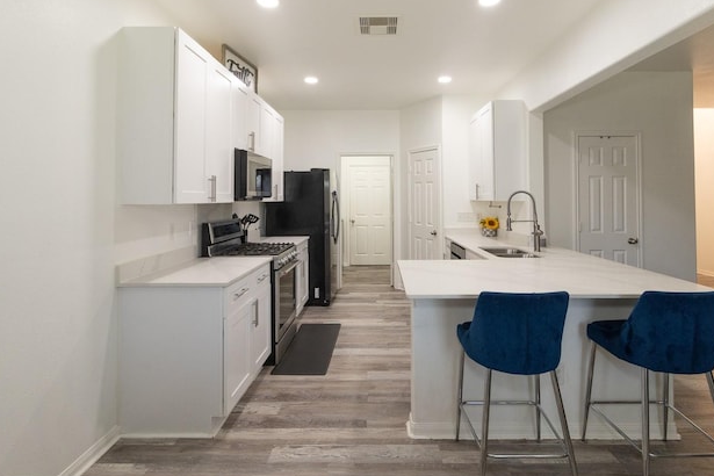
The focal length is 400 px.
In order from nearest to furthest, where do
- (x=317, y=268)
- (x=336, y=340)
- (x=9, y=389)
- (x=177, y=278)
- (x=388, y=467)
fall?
1. (x=9, y=389)
2. (x=388, y=467)
3. (x=177, y=278)
4. (x=336, y=340)
5. (x=317, y=268)

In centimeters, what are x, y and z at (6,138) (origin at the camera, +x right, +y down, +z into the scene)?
(-139, -39, 158)

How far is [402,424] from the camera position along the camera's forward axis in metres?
2.40

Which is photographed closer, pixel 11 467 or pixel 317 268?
pixel 11 467

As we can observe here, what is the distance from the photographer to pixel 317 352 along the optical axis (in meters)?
3.59

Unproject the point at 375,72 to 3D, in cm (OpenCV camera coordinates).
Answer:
(20, -178, 429)

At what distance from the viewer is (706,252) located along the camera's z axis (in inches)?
267

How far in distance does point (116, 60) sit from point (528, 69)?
3636mm

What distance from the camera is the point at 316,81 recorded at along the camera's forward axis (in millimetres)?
4624

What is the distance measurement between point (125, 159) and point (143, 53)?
0.61m

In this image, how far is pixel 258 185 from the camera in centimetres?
373

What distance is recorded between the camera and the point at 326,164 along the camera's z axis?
6090mm

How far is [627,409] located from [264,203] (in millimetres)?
4215

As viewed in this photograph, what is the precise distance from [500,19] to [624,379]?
2638 millimetres

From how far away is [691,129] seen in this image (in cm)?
415

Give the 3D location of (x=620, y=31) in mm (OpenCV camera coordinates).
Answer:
(1646, -1288, 2487)

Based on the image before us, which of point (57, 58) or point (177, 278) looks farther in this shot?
point (177, 278)

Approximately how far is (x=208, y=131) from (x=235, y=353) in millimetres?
1462

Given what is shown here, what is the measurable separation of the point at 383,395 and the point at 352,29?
9.29ft

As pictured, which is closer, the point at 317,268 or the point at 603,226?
the point at 603,226

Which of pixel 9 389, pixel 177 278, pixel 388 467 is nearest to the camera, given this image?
pixel 9 389

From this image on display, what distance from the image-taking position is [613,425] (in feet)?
6.65

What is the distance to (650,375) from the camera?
2.24 meters
